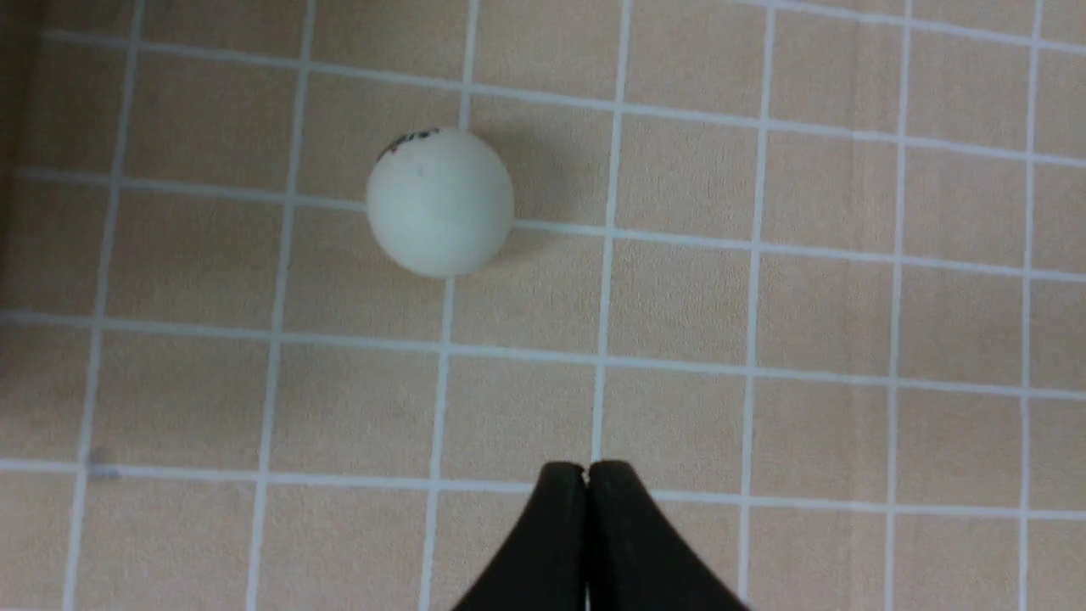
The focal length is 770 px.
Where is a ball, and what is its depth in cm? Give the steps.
Pixel: (439, 187)
Opposite edges: (429, 130), (452, 275)
Span in pixels = sqrt((452 - 429)^2 + (275 - 130)^2) = 147 px
True span ≈ 3.8 cm
Depth = focal length * true span / span in pixels = 770 * 3.8 / 147 = 19.9 cm
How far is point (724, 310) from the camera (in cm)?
24.1
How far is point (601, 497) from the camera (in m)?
0.101
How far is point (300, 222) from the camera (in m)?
0.223
